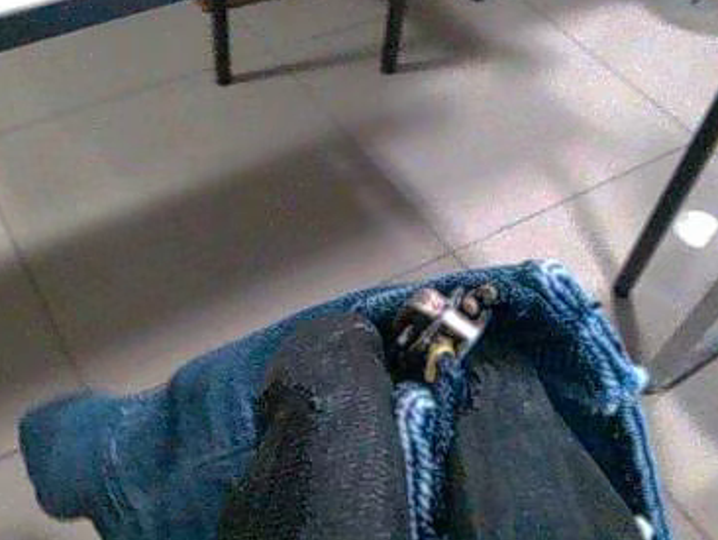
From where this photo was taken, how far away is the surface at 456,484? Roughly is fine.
7 cm.

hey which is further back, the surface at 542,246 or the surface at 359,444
The surface at 542,246.

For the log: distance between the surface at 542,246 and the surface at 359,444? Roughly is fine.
120 cm.

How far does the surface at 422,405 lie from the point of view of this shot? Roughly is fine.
8 cm.

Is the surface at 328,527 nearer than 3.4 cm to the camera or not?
No.

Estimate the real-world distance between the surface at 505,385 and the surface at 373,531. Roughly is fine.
2 cm.

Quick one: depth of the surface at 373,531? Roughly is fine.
6 cm.

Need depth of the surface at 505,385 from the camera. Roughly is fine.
8 cm.

